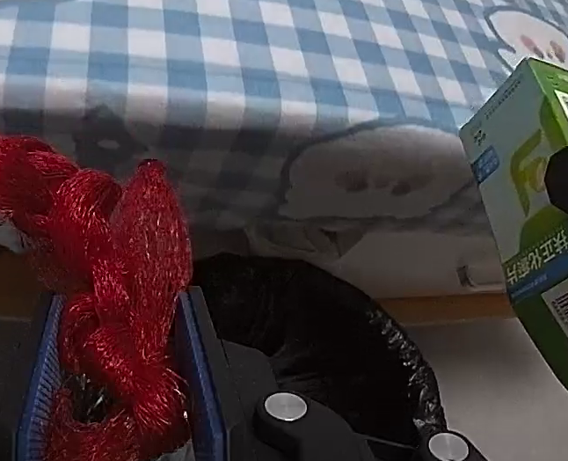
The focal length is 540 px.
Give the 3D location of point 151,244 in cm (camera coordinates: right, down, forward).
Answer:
(-2.9, 0.3, 11.7)

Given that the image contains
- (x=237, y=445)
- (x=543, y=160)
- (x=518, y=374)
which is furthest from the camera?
(x=518, y=374)

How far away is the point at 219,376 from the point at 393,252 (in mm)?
363

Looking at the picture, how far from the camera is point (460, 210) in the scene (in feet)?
0.97

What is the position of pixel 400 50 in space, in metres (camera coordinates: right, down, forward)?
(0.061, -0.084, 0.251)

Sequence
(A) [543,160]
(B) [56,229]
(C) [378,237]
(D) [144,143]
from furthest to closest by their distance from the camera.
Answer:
(C) [378,237], (D) [144,143], (A) [543,160], (B) [56,229]

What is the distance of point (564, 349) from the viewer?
0.554 feet

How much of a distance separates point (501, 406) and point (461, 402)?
0.09 meters

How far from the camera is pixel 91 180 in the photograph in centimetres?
11.0

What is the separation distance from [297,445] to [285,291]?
33.4 cm

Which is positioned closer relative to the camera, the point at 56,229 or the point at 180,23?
the point at 56,229

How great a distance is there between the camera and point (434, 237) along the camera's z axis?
1.405ft

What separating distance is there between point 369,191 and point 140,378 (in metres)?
0.18

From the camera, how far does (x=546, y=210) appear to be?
6.58 inches

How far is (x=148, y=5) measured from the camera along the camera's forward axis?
0.671 feet

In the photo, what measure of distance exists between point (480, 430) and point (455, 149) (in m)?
0.63

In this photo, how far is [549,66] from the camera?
0.584ft

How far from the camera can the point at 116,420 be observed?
9.5 centimetres

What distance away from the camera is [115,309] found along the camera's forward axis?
0.10 metres

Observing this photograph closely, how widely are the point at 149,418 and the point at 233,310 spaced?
0.33 metres

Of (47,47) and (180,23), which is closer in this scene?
(47,47)

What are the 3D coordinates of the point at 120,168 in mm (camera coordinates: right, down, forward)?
(-66, -25, 210)

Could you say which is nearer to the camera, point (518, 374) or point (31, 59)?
point (31, 59)
